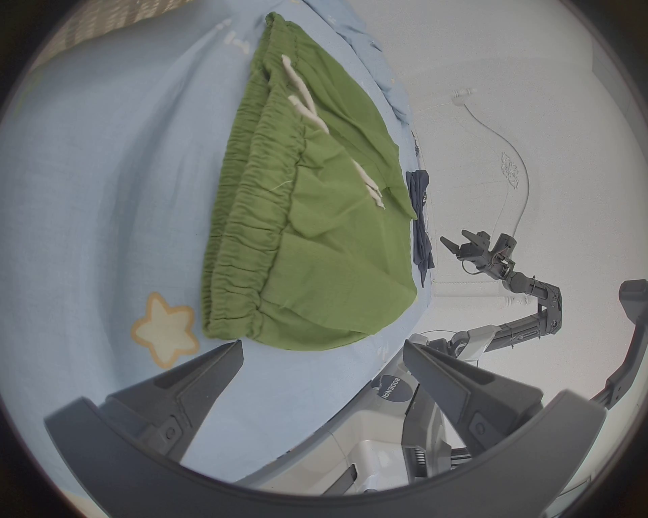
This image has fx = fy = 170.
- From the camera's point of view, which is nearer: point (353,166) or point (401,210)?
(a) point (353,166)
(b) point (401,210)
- (a)
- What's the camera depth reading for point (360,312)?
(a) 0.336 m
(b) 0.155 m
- (b)
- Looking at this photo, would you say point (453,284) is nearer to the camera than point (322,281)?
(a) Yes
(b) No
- (b)
